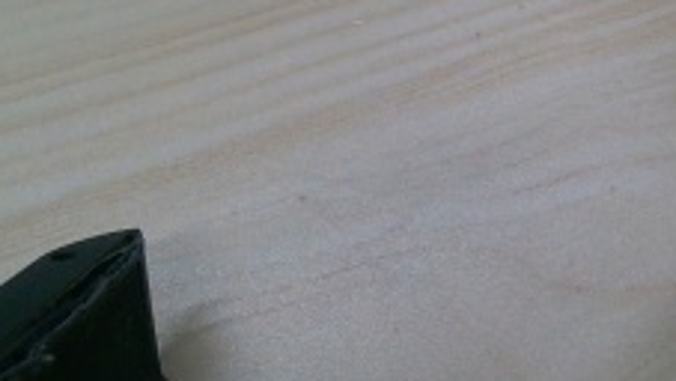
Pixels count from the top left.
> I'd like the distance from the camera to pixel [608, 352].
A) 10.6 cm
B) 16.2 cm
A
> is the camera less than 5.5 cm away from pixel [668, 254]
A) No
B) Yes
A
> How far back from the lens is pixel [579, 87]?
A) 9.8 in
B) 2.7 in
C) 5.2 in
C
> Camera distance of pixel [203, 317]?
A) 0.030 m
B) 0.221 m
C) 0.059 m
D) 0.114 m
D
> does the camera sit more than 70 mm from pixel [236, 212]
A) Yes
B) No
A
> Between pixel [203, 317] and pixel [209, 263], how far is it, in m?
0.010 m
